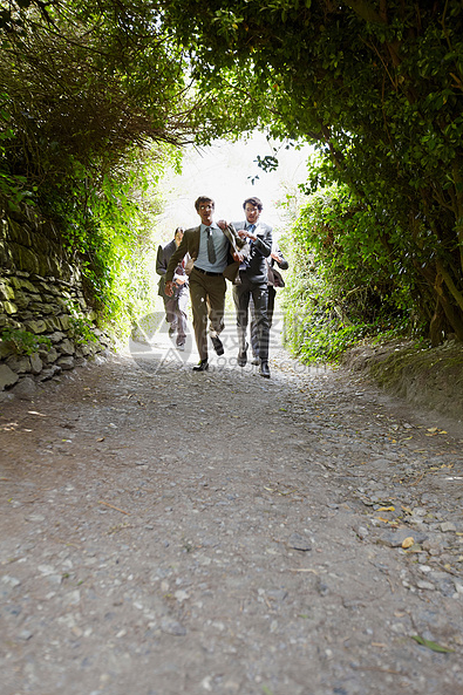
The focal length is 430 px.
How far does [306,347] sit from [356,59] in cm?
496

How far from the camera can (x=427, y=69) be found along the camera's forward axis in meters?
2.62

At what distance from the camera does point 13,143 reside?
474cm

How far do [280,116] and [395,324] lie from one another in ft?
10.7

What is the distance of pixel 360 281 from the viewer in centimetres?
679

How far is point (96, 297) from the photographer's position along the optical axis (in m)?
6.24

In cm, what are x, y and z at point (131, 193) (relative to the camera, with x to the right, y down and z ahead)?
(-225, -346, 962)

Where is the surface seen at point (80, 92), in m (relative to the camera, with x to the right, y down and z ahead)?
(-1.67, -2.82, 4.70)

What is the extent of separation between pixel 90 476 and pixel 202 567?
42.2 inches

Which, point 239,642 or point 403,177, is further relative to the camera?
point 403,177

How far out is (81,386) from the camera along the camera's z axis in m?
4.66

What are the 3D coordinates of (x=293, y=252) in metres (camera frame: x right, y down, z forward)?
(1.30, -1.99, 8.98)

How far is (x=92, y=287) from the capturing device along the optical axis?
6.22 m

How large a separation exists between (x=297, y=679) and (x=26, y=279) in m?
4.33

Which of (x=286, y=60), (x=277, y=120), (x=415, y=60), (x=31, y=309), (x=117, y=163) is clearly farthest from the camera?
(x=117, y=163)

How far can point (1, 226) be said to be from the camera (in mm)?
4168

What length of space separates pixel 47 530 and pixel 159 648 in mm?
877

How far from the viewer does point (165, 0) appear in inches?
161

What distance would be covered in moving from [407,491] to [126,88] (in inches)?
192

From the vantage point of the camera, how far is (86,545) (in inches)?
72.7

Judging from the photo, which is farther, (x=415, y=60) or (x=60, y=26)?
(x=60, y=26)

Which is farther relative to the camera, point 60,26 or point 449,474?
point 60,26

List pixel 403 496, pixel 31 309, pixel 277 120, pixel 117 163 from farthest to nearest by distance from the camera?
pixel 117 163 → pixel 277 120 → pixel 31 309 → pixel 403 496
